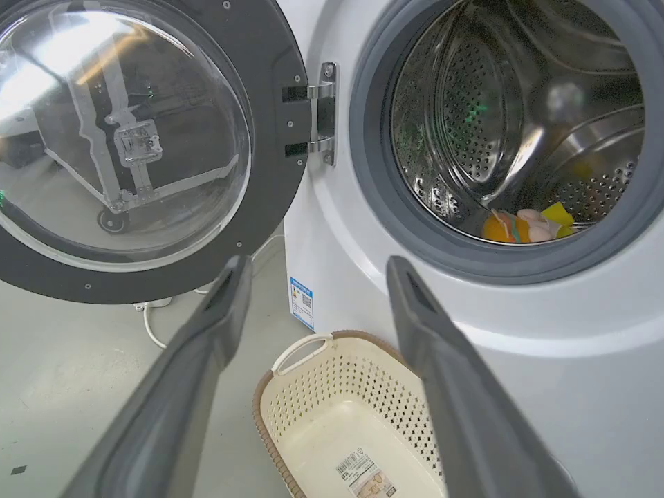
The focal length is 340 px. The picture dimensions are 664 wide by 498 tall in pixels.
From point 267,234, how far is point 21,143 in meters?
0.305

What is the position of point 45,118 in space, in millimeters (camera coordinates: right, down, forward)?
(-278, -127, 302)

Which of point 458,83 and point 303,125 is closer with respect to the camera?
point 303,125

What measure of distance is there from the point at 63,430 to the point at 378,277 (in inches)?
24.33

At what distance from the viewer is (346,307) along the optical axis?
609 mm

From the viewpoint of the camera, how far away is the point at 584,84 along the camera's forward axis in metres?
0.571

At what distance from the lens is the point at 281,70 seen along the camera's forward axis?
1.338 ft

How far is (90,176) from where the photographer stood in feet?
1.107

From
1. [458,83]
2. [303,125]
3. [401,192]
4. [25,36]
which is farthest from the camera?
[458,83]

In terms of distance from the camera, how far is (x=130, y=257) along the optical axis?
15.06 inches

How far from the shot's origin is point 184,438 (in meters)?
0.061

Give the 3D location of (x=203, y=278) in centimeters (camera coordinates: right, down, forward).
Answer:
(-19.3, 4.4, 49.8)

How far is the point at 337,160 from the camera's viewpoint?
1.674ft

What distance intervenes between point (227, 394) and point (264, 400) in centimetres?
19.2

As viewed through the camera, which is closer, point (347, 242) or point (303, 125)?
point (303, 125)

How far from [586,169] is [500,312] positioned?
14.99 inches

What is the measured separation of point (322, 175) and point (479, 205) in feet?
1.296

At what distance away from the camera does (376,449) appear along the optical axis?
1.818 ft

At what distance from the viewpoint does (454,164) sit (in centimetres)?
75.9

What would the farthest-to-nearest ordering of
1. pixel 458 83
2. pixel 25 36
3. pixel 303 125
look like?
pixel 458 83, pixel 303 125, pixel 25 36

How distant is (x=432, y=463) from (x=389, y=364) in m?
0.156

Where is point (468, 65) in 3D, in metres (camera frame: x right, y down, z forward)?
(0.261, -0.352, 0.656)

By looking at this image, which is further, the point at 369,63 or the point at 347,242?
the point at 347,242
